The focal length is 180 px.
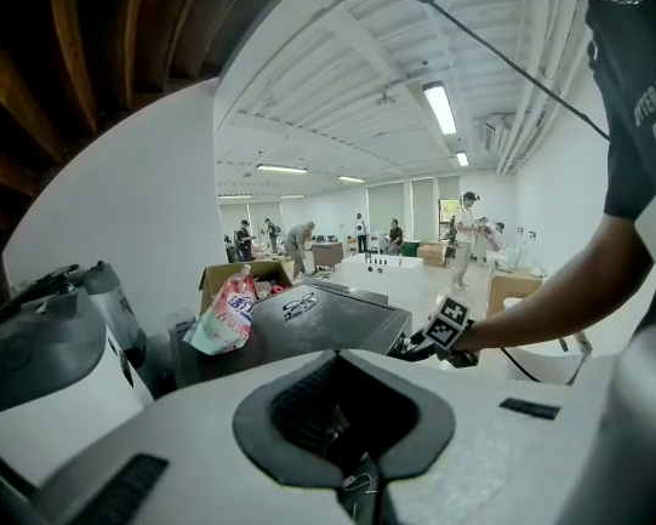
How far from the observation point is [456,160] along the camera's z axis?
11.500ft

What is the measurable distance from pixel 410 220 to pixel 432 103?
12.329 feet

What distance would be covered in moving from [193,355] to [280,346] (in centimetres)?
24.0

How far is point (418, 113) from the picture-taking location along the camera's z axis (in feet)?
5.68

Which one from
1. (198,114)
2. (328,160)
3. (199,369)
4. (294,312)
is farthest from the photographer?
(328,160)

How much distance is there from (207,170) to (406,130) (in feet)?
10.03

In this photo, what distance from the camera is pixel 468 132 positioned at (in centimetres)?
223.3

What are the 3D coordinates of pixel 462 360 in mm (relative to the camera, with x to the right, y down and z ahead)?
(294, 218, 317)

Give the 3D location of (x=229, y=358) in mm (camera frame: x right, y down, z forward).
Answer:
(-241, 235, 388)

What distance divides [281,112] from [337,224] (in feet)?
11.71

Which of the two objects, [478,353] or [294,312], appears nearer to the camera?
[478,353]

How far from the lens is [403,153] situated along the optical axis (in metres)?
3.63

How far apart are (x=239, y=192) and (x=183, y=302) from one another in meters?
4.78

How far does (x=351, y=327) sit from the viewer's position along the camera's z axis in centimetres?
48.7

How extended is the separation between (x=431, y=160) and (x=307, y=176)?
3.33 metres

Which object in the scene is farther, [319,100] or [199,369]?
[319,100]

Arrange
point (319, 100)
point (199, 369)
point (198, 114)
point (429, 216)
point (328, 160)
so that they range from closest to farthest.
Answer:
1. point (199, 369)
2. point (198, 114)
3. point (319, 100)
4. point (328, 160)
5. point (429, 216)

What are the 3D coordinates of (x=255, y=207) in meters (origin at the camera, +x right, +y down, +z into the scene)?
(-2.300, -1.720, 5.421)

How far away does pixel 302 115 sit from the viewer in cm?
213.0

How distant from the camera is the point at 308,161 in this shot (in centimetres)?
407.1

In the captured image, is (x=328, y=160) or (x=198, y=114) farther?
(x=328, y=160)

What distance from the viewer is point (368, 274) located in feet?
11.23

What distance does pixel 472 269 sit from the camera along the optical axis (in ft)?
12.53
